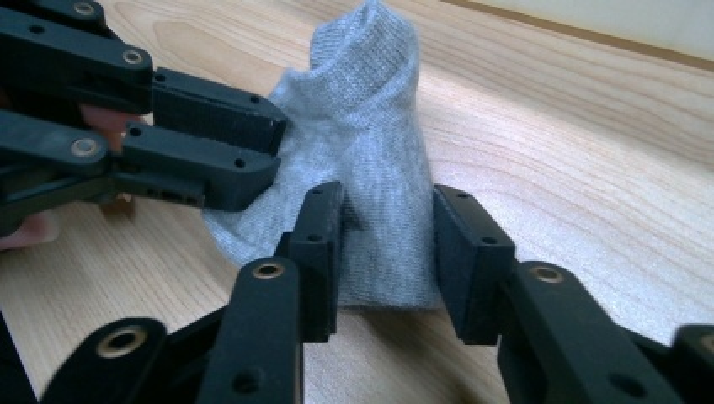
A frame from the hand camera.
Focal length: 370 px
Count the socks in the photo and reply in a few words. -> One sock
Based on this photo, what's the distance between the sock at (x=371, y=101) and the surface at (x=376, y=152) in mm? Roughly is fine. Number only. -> 13
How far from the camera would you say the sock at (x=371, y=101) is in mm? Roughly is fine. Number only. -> 91
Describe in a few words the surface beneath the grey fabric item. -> Light wood-grain tabletop
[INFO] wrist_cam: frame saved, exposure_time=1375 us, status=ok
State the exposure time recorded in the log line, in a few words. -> 1375 us
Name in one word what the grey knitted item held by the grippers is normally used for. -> Wearing
